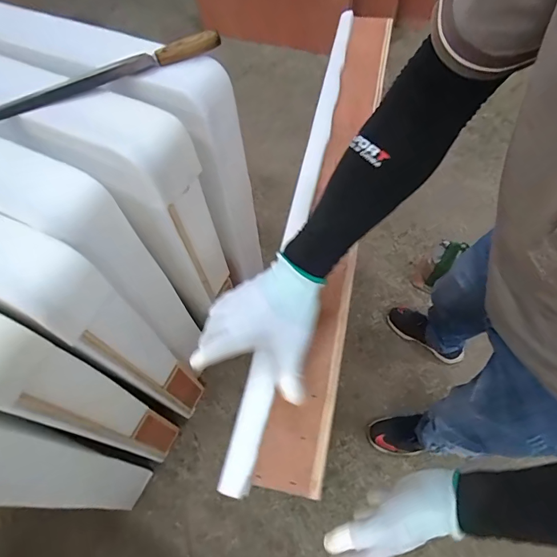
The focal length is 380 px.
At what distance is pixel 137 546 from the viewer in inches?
42.72

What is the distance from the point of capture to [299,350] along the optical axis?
393 millimetres

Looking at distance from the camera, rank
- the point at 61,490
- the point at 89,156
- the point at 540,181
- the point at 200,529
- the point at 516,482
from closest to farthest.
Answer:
the point at 540,181
the point at 516,482
the point at 89,156
the point at 61,490
the point at 200,529

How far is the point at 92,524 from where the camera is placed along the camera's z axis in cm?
110.3

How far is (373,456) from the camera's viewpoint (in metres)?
1.16

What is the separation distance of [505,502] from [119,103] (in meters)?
0.78

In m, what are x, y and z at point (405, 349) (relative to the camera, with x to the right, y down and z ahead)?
(0.439, 0.245, 1.303)

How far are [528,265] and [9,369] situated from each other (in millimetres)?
619

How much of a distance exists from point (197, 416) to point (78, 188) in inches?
34.60

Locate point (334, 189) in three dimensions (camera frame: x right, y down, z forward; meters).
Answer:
(0.056, -0.089, 0.378)

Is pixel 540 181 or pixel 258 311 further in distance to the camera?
pixel 258 311

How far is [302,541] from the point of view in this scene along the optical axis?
1083 millimetres

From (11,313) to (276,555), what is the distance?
38.46 inches

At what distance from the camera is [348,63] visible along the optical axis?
26.78 inches

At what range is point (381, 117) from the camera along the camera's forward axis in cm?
36.4

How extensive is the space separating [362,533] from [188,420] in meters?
0.97

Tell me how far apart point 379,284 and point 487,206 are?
55.2cm

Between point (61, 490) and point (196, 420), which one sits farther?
point (196, 420)

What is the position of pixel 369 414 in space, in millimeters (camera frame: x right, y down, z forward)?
(296, 439, 1227)

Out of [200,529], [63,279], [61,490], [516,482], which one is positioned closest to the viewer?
[516,482]

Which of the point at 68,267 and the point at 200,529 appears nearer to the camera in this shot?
the point at 68,267

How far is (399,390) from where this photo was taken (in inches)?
49.21

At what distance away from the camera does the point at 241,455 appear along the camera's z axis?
40.7 centimetres
